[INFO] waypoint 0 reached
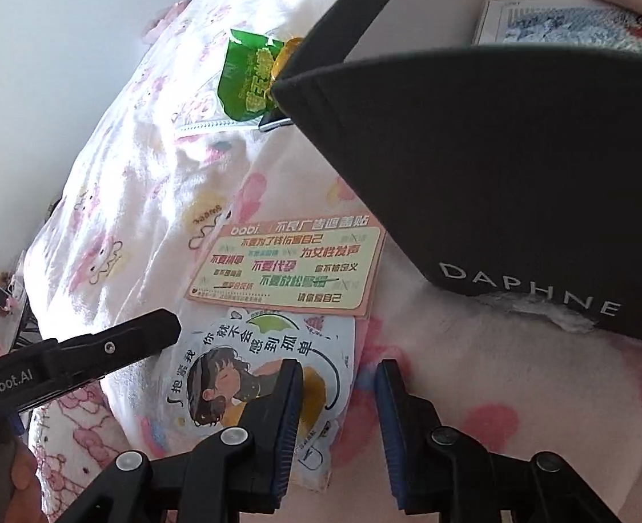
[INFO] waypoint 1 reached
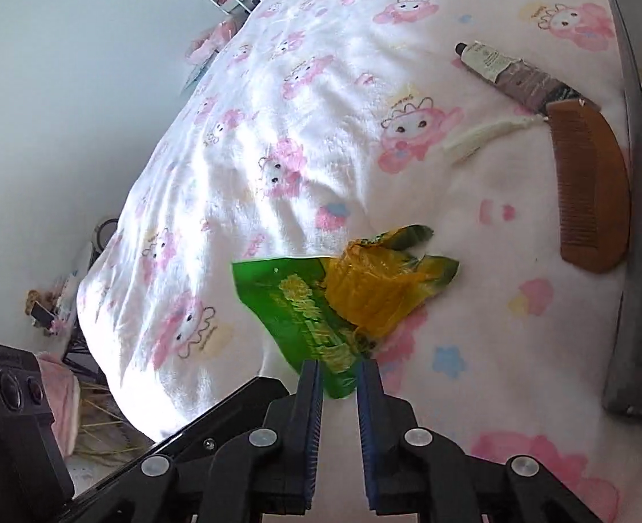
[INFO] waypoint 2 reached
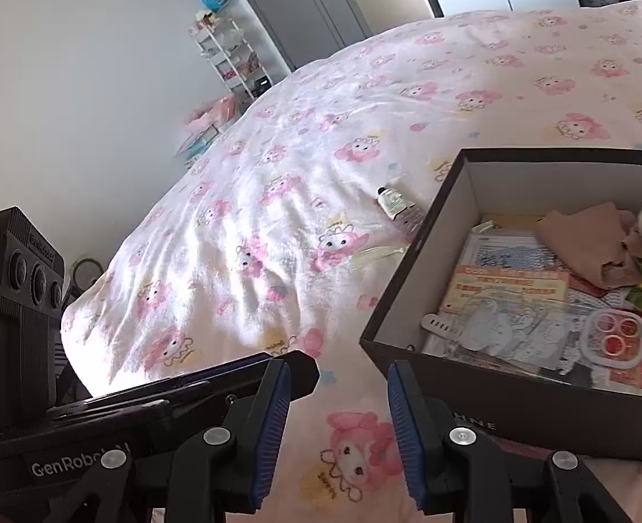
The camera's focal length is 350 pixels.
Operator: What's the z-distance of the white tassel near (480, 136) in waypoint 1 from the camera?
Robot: Somewhere near 227 mm.
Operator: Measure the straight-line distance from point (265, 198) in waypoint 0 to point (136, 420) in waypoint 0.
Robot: Somewhere around 165 mm.
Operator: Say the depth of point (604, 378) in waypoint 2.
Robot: Maybe 165 mm.
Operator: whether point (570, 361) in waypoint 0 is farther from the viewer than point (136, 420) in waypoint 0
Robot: No.
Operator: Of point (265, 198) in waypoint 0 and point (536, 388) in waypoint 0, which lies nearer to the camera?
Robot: Point (536, 388) in waypoint 0 is nearer.
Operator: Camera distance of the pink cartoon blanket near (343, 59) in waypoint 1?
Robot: I'd say 380 mm.
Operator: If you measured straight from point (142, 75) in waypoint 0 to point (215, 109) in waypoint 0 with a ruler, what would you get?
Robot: I'd say 475 mm.
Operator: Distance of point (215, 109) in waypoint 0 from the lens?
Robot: 334 mm from the camera.
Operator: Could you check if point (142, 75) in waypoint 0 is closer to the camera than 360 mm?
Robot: No.
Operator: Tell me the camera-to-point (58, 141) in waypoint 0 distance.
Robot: The depth is 1540 mm.
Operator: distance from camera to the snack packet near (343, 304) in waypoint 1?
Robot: I'd estimate 206 mm.
